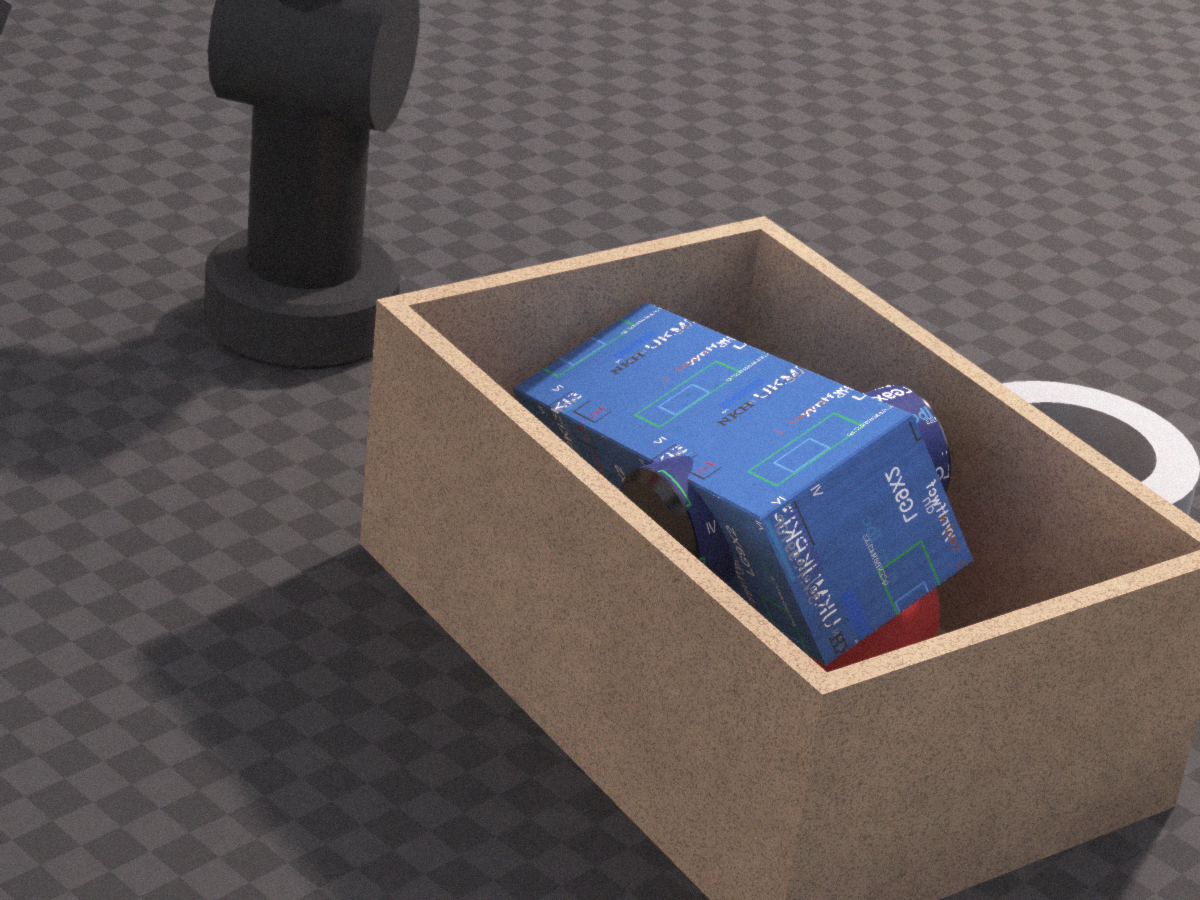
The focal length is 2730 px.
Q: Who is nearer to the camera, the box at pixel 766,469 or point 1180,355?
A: The box at pixel 766,469.
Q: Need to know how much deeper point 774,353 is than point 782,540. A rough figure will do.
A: 22 centimetres.
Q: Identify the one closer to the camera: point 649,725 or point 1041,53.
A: Point 649,725.
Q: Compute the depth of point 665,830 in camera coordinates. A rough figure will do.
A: 102 centimetres.
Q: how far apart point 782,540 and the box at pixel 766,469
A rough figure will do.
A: 3 centimetres.
